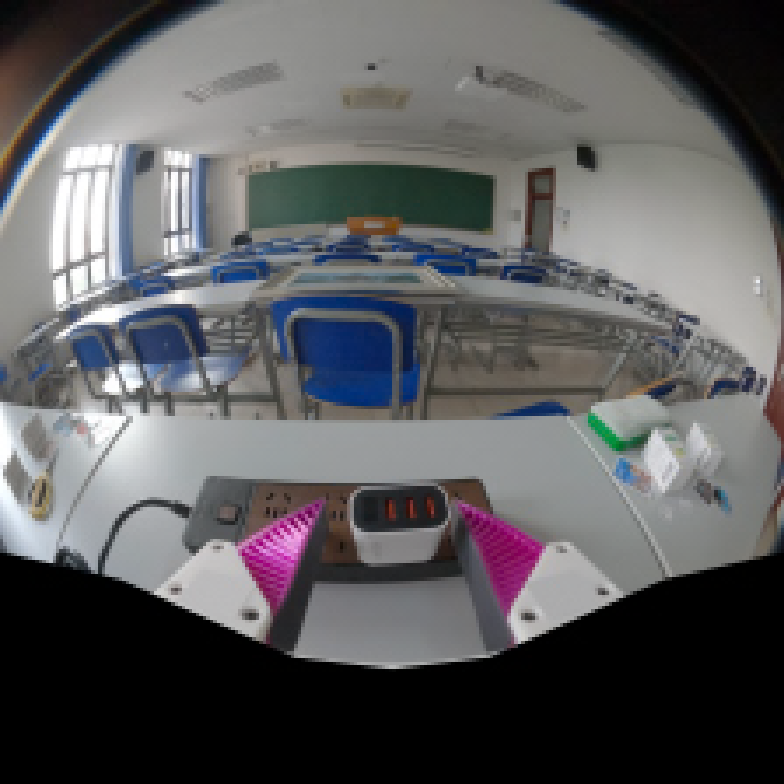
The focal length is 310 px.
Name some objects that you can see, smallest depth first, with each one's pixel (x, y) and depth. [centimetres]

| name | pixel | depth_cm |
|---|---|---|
| brown power strip | [271, 502] | 20.1 |
| blue chair | [348, 351] | 78.4 |
| blue chair | [173, 334] | 78.5 |
| blue chair | [148, 288] | 140.1 |
| blue chair | [236, 271] | 158.6 |
| blue chair | [449, 264] | 163.6 |
| blue chair | [519, 274] | 168.0 |
| wooden podium | [358, 225] | 466.8 |
| brown door | [540, 183] | 472.9 |
| green chalkboard | [320, 194] | 539.5 |

